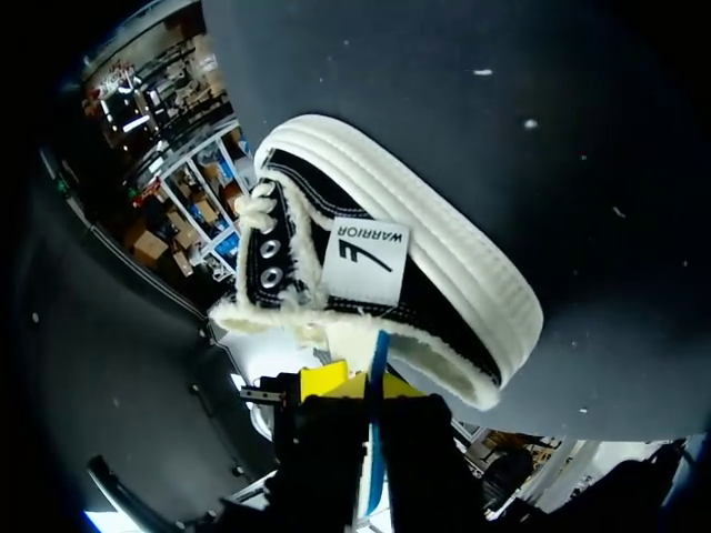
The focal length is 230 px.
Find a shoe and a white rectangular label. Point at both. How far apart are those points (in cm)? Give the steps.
Shoe: pixel (464, 321), depth ~ 8.9 cm
White rectangular label: pixel (367, 252), depth ~ 9.8 cm
Gap in the image plane ~ 4.9 cm
Depth gap = 9.8 - 8.9 = 0.9 cm
Total distance = sqrt(gap in the image plane**2 + depth gap**2) = sqrt(4.9**2 + 0.9**2) = 5.0 cm
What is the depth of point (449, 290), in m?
0.091
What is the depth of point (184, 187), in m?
1.846
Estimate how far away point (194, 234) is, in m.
2.317
